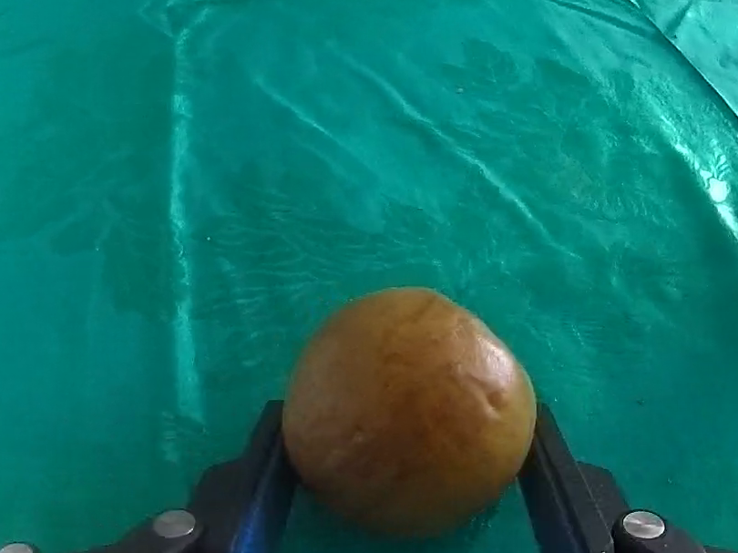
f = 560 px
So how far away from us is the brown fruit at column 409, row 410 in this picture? 0.089 m
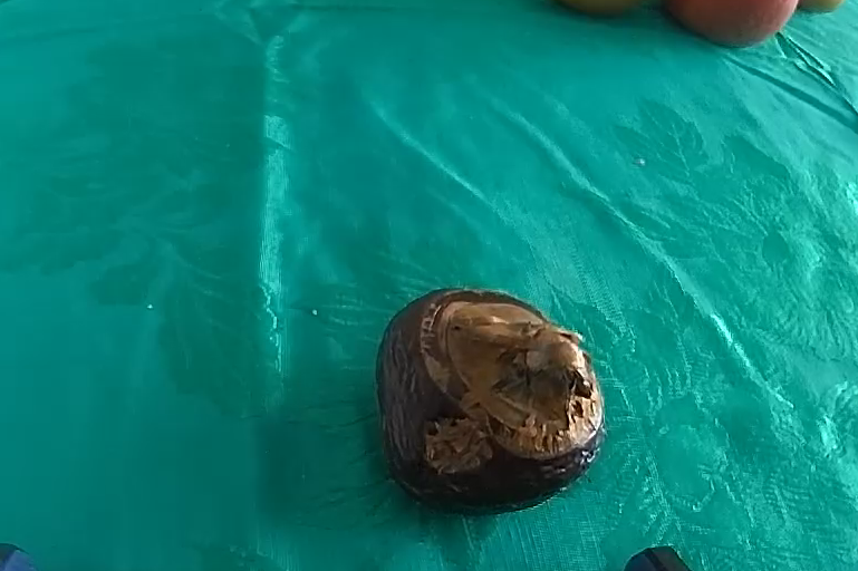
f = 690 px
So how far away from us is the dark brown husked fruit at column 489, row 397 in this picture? 0.107 m
